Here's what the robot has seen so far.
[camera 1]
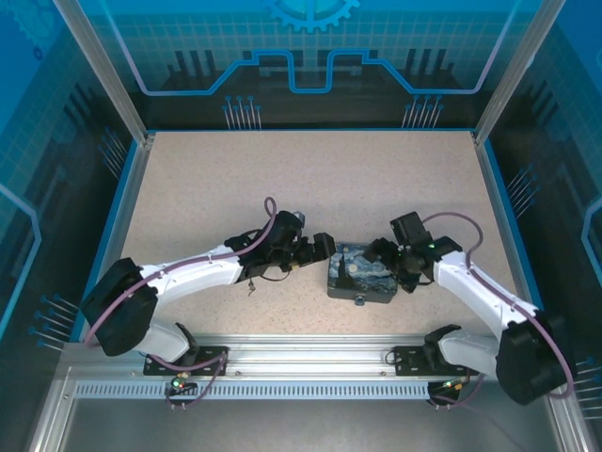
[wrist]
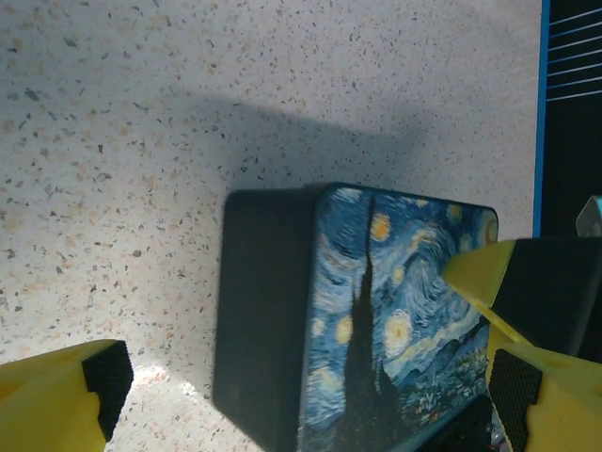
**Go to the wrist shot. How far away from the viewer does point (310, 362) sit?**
140 mm.

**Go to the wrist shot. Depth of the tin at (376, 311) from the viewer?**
163 mm.

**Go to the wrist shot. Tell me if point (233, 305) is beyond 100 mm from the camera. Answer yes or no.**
Yes.

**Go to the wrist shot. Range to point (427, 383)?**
196 mm.

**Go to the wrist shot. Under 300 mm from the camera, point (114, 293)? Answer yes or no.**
Yes.

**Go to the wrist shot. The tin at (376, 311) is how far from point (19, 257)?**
146 mm.

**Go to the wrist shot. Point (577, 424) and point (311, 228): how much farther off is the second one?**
75 mm.

